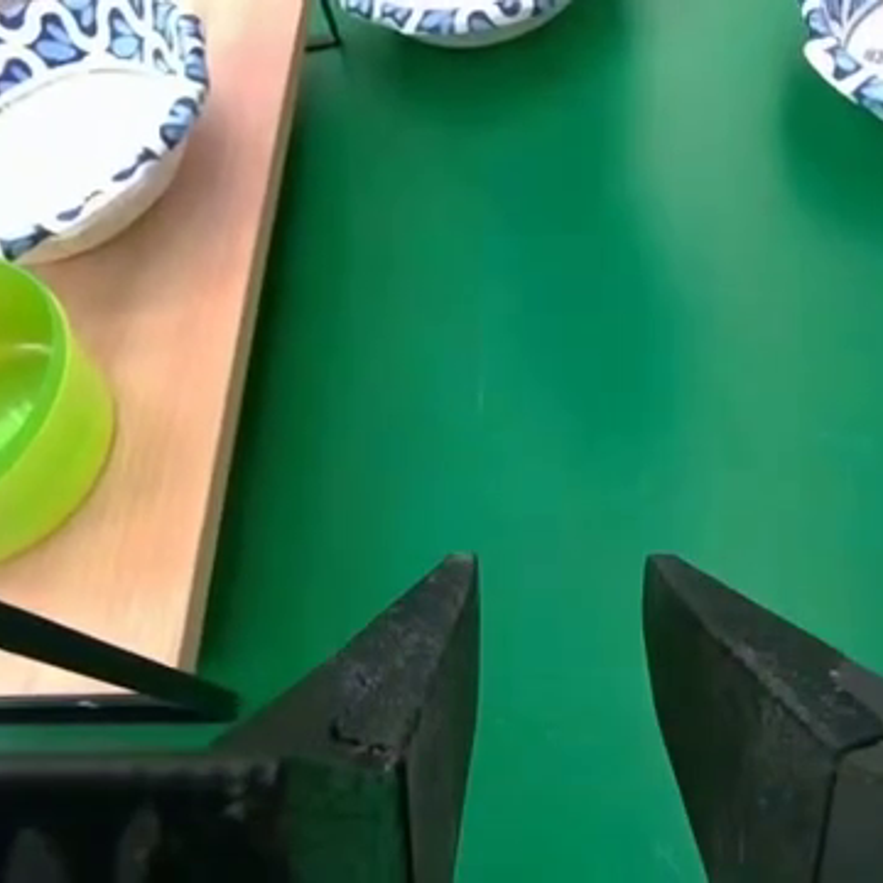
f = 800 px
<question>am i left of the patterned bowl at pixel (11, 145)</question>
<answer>No</answer>
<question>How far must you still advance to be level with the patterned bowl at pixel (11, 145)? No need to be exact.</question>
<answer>The approach-axis offset between the TCP and the patterned bowl at pixel (11, 145) is 331 mm.</answer>
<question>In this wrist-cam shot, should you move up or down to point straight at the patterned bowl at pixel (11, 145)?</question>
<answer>Judging by the wrist camera, the tool tip reaches alignment with the patterned bowl at pixel (11, 145) by moving up.</answer>
